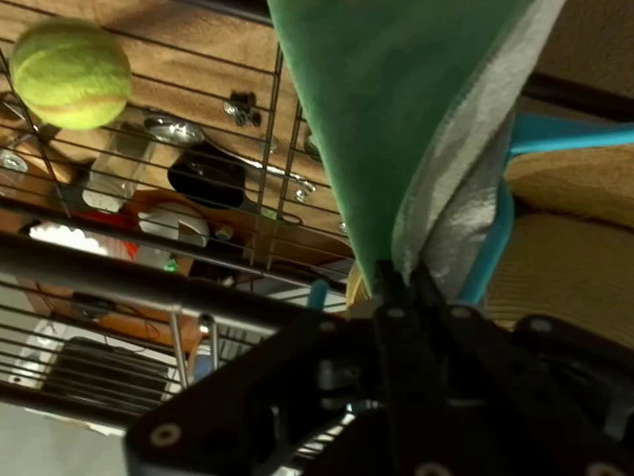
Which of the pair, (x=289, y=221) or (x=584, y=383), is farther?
(x=289, y=221)

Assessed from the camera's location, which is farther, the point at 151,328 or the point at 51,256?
the point at 151,328

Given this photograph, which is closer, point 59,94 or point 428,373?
point 428,373

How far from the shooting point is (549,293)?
0.947ft

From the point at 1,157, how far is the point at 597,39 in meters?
0.68

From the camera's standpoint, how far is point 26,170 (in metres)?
0.65

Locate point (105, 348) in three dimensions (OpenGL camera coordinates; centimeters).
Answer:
(-52.0, -27.3, -118.4)

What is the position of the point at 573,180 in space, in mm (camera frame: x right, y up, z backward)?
(161, 36, -308)

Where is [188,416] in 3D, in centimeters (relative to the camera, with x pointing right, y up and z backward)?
(-2.4, -3.3, -8.8)

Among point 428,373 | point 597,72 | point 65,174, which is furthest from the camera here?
point 65,174

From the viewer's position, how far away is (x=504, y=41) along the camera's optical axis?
0.457 feet

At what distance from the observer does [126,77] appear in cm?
28.3

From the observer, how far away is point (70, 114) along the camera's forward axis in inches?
10.62

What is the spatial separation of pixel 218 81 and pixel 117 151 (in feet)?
0.58

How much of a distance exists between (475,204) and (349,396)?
0.250ft

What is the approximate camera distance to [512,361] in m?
0.10

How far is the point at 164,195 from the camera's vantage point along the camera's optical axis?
0.66m

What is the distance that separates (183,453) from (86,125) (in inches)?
9.92

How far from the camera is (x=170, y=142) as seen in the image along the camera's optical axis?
1.824ft

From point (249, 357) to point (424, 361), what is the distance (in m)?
0.04

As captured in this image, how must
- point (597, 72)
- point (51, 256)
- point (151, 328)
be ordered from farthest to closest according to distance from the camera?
point (151, 328), point (597, 72), point (51, 256)

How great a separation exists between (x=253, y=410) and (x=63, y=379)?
4.094ft

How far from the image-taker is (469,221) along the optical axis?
161 millimetres
